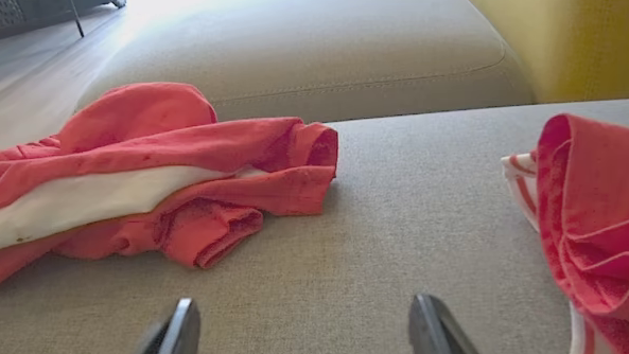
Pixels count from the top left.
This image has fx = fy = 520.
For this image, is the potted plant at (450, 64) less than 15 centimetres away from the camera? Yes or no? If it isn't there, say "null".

null

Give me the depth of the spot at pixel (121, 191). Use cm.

25.0

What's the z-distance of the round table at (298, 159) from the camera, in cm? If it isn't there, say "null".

null

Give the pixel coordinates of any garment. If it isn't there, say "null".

(94, 173)

